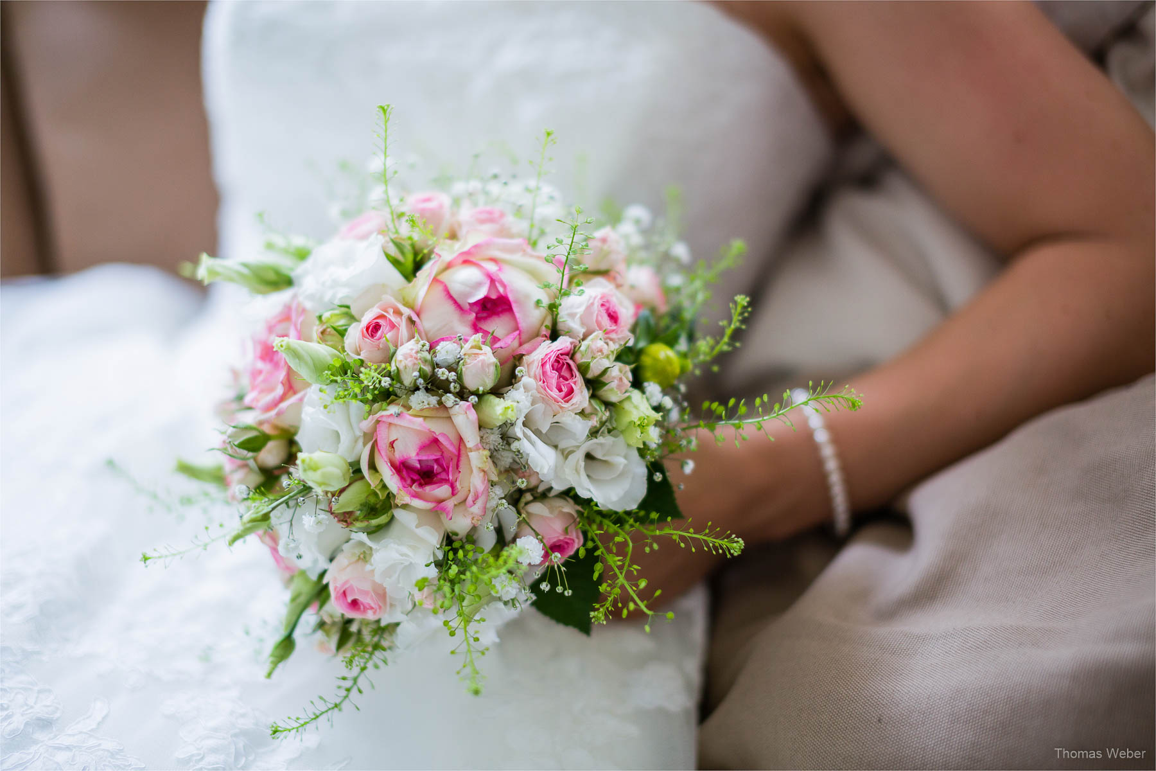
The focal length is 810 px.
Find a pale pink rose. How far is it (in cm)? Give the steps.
Location: (485, 296)
Opposite edges: (404, 299), (553, 292)
Apparent size = √((553 − 404)² + (299 − 292)²) = 149 px
True size ≈ 6.2 cm
Depth = focal length × true size / apparent size = 810 × 6.2 / 149 = 33.7 cm
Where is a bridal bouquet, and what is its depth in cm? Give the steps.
Location: (468, 416)
Opposite edges: (231, 538), (740, 248)
Apparent size = √((740 − 231)² + (538 − 248)²) = 586 px
True size ≈ 24.9 cm
Depth = focal length × true size / apparent size = 810 × 24.9 / 586 = 34.4 cm
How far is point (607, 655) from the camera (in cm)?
44.3
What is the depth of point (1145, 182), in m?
0.471
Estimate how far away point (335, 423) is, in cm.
32.4
